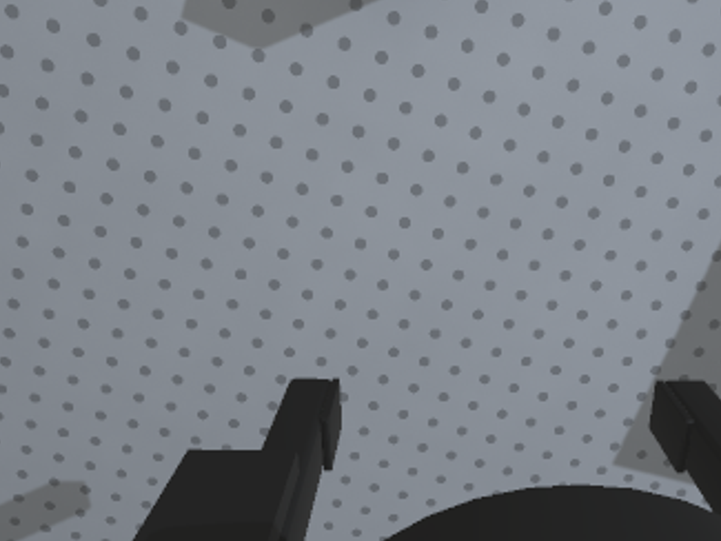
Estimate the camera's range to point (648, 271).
0.219 metres.

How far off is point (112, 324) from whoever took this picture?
0.244 metres.

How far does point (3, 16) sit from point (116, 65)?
0.039 metres.

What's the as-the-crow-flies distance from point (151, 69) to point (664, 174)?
0.193 metres.

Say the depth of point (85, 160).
0.221 metres.

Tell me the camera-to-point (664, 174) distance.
0.205 metres.

